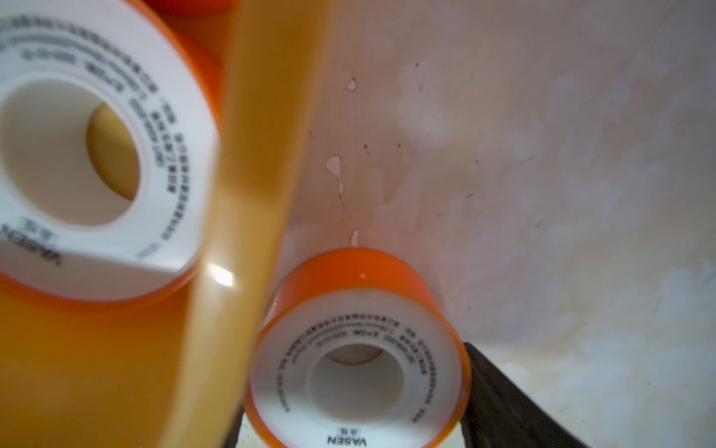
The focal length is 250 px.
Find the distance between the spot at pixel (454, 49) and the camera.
I'd say 7.7 cm.
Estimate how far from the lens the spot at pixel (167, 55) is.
About 5.6 cm.
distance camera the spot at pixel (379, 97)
It's 8.0 cm away.
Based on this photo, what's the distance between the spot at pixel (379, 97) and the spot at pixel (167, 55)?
Looks like 5.5 cm.
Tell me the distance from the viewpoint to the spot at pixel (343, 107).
Estimated at 8.1 cm.
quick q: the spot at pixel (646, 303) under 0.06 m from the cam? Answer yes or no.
no
